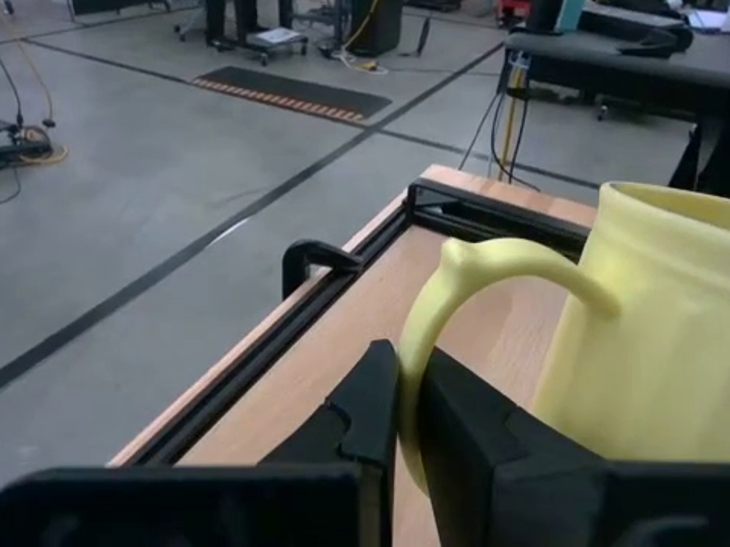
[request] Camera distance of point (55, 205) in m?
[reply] About 2.12 metres.
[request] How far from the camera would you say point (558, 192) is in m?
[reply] Point (558, 192) sits about 2.49 metres away.
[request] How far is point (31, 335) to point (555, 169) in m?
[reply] Around 2.52 metres, point to point.
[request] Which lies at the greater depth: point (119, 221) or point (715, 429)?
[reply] Point (119, 221), I'd say.
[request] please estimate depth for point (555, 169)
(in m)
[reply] About 2.70 metres.
